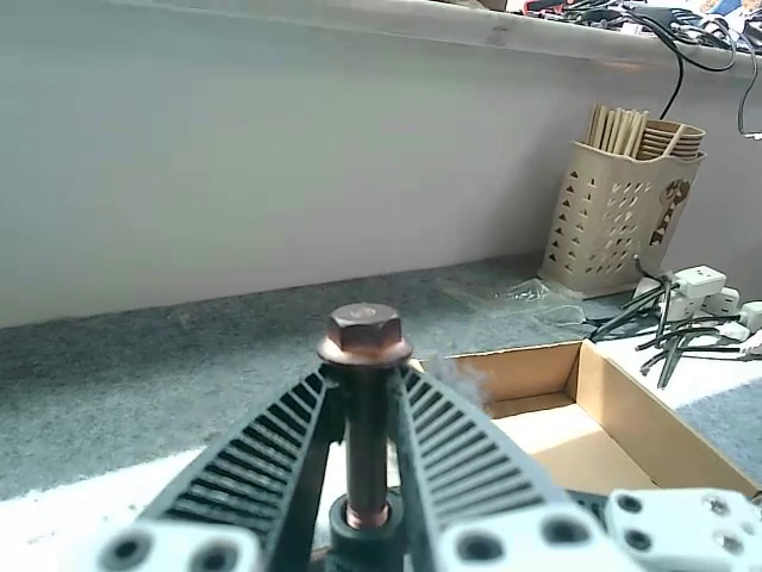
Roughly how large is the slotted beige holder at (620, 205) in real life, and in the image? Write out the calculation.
Actual size ≈ 15.0 cm
Opposite edges: (598, 295), (635, 161)
Size in the image = √((635 - 598)² + (295 - 161)²) = 139 px
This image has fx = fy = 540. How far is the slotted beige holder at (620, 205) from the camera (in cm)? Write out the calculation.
Distance = focal length × actual size / size in the image = 540 × 15.0 / 139 = 58.3 cm
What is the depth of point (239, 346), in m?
0.440
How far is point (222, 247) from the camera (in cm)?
48.2
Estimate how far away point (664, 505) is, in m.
0.122
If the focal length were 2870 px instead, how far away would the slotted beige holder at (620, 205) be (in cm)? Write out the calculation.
Distance = focal length × actual size / size in the image = 2870 × 15.0 / 139 = 309.7 cm
